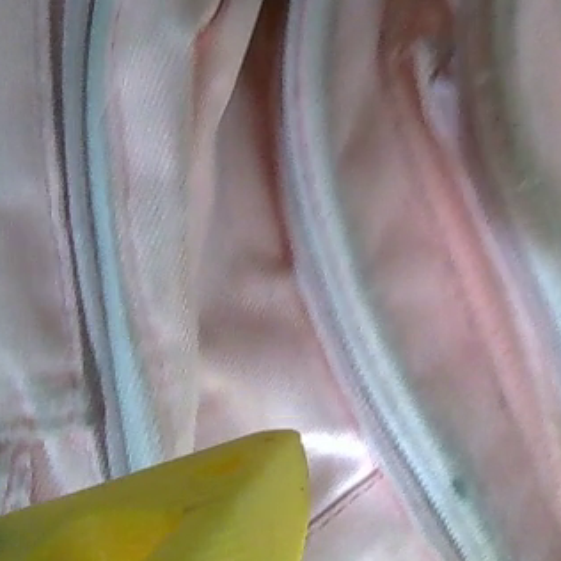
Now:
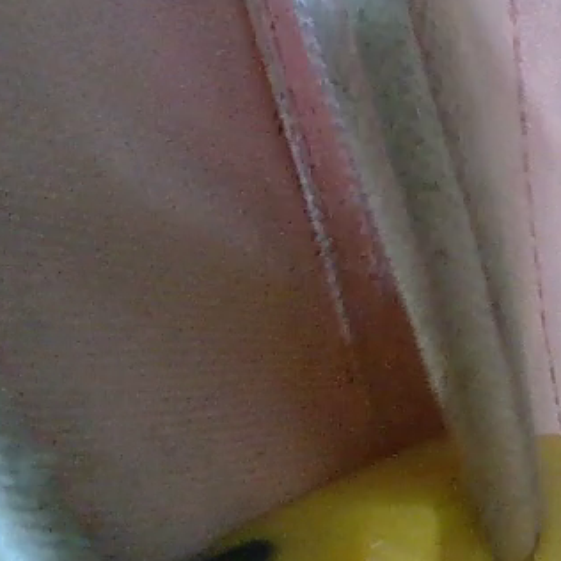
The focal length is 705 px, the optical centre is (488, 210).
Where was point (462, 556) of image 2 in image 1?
on the gripper
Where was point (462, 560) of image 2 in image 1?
on the gripper
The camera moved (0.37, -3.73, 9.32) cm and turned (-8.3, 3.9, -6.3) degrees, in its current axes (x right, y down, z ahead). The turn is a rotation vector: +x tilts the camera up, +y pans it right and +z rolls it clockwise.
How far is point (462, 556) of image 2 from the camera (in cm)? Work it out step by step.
Same point in image 1: it moves with the camera, so can't triangulate
Estimated depth ≈ 6.2 cm
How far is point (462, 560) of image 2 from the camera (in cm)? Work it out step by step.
Same point in image 1: it moves with the camera, so can't triangulate
Estimated depth ≈ 6.2 cm
